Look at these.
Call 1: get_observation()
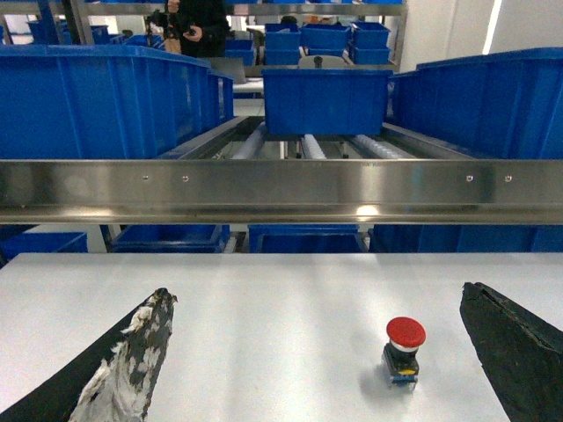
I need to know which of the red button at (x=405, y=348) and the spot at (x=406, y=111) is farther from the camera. The spot at (x=406, y=111).
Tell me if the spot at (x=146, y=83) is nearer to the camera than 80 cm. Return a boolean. True
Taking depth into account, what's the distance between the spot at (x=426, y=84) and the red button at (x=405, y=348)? ~71.8 cm.
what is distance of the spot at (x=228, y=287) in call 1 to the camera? ~51.9 cm.
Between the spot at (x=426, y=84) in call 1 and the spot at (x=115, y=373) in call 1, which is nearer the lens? The spot at (x=115, y=373) in call 1.
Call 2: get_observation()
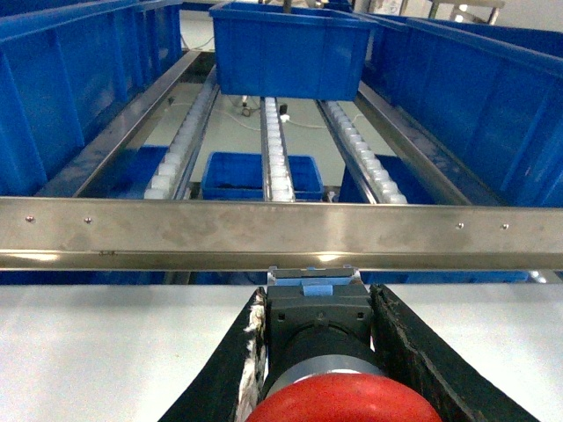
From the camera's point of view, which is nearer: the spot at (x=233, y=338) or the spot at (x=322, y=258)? The spot at (x=233, y=338).
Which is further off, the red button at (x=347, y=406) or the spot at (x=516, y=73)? The spot at (x=516, y=73).
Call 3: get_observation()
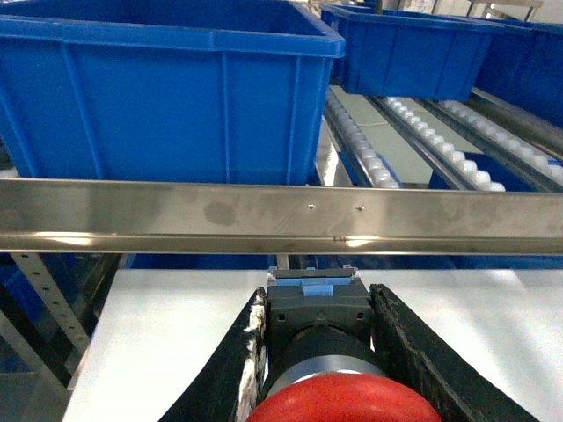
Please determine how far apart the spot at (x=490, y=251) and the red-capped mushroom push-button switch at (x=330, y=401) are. ~47.2 cm.
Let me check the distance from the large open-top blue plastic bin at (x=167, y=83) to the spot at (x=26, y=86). ~12.4 cm.
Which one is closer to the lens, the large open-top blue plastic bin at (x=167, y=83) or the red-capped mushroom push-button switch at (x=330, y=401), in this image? The red-capped mushroom push-button switch.
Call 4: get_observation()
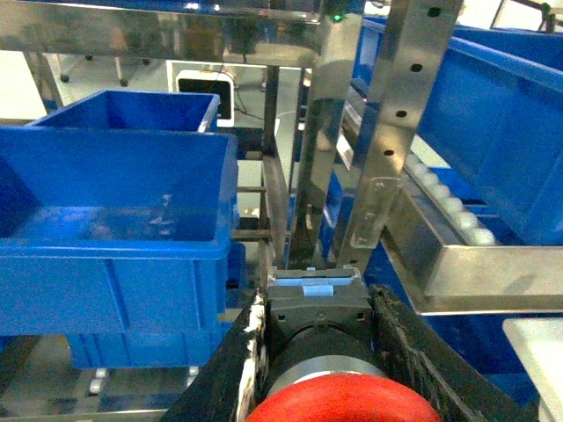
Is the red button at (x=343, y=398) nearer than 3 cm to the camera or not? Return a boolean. False
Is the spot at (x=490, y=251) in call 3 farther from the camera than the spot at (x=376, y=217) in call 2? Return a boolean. True
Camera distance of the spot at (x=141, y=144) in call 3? ~36.2 cm.
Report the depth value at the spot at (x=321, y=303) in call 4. ~9.2 cm.
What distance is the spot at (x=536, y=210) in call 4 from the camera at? ~36.7 cm.
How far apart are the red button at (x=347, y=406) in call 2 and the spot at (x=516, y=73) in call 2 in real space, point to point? ~50.2 cm.
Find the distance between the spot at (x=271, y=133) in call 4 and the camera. ~102.8 cm.
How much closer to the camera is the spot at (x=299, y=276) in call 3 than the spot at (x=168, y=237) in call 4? 59.6 cm.
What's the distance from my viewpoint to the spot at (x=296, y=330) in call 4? ~9.1 cm.
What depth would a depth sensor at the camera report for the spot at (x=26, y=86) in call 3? ~31.7 cm.
